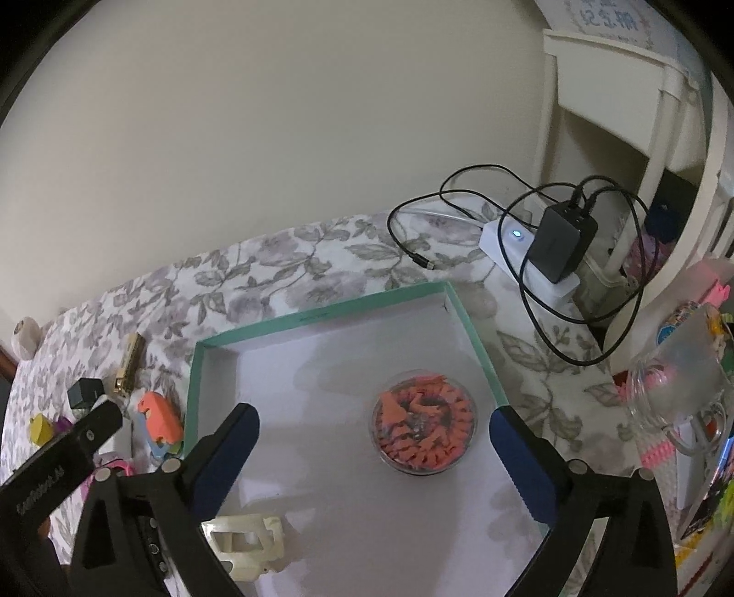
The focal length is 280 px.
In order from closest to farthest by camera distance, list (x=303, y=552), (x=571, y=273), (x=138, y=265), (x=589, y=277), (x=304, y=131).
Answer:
(x=303, y=552)
(x=571, y=273)
(x=589, y=277)
(x=304, y=131)
(x=138, y=265)

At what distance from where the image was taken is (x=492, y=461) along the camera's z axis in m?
0.166

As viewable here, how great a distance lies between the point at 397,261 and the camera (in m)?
0.289

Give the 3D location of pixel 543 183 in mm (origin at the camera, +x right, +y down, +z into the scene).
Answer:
(278, -227, 353)

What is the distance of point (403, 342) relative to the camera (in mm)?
228

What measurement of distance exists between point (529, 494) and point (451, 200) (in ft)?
1.182

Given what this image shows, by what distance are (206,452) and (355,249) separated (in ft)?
0.883

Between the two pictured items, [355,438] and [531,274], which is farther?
[531,274]

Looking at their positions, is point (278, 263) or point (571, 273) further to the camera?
point (278, 263)

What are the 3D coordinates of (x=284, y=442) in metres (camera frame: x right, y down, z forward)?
(-0.065, 0.088, 0.189)

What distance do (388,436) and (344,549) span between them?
0.087m

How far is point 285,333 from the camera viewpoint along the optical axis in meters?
0.235

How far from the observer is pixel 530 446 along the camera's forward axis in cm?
7.4

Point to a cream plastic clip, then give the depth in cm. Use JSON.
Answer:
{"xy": [243, 542], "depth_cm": 12.9}

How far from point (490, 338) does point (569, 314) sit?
0.097 metres

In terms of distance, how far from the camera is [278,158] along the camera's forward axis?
30.7 cm

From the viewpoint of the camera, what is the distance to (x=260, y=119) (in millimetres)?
261

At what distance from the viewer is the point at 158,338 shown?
0.263 m
